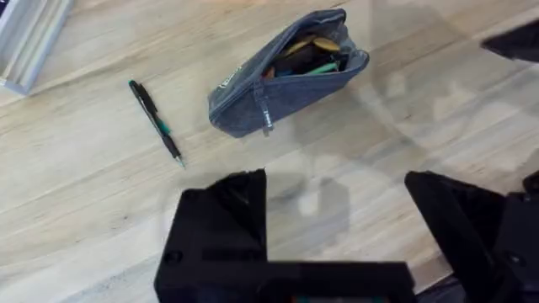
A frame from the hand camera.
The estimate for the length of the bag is 9 inches.
